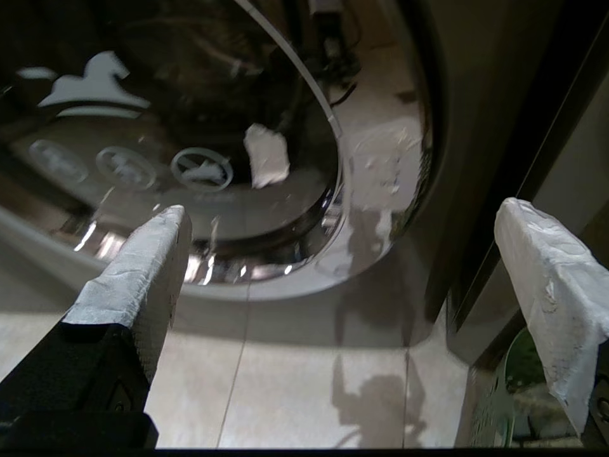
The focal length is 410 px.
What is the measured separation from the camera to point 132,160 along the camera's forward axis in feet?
1.37

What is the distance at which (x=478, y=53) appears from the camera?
28.4cm

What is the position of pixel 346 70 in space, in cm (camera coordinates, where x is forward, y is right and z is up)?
(28.9, 3.0, 11.1)

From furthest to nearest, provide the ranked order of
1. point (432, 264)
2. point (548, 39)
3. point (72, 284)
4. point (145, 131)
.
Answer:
point (72, 284) > point (432, 264) > point (145, 131) > point (548, 39)

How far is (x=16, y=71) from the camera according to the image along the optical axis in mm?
339

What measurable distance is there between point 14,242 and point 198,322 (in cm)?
33.8

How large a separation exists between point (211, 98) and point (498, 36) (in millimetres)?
216

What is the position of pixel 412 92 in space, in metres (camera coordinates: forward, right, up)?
(0.301, 0.080, 0.100)

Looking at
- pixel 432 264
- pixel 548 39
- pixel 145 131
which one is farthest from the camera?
pixel 432 264

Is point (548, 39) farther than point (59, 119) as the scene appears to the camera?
No

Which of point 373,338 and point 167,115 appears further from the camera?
point 373,338

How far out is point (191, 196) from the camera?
452mm

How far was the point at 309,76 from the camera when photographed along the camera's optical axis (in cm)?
29.7

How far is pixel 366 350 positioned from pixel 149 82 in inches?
26.86

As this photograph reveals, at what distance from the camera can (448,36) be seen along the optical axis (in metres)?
0.27

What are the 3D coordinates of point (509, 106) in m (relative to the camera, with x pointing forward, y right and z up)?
(0.332, 0.167, 0.100)

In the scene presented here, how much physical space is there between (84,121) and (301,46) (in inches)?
8.83

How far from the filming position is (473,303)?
0.61m

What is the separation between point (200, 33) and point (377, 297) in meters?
0.46

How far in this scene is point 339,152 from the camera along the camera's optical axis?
35.8 cm

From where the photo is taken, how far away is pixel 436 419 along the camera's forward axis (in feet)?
2.50

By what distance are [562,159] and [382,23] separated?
0.19 m
